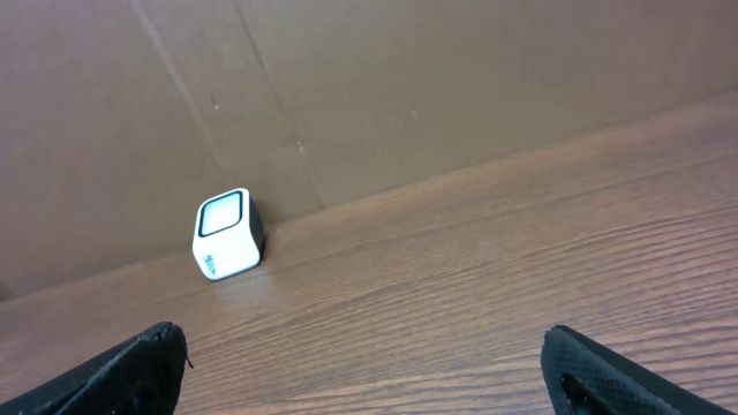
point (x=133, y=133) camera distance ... 0.63 m.
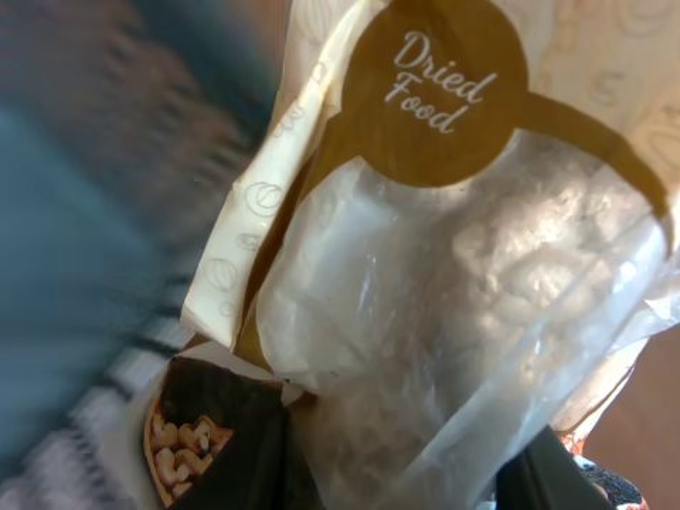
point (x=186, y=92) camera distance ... 0.45 m.
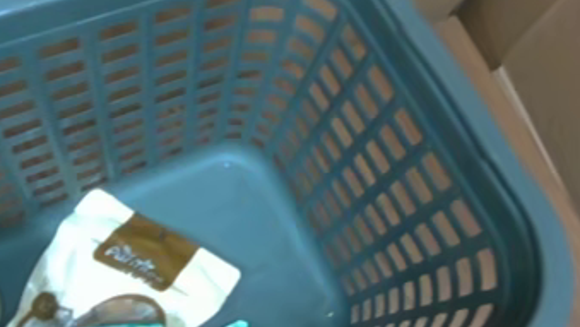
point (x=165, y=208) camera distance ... 0.52 m.
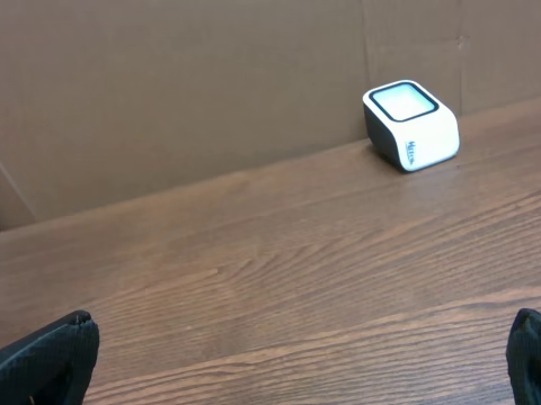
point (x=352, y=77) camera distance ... 0.57 m.
